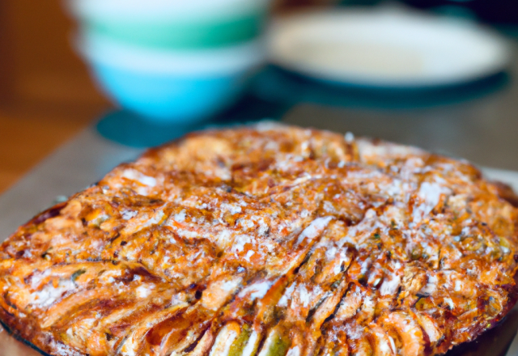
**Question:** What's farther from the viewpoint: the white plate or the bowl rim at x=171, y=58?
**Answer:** The white plate

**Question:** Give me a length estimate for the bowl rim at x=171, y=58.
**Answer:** 0.156 m

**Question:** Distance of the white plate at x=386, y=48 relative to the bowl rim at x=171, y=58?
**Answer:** 0.298 m

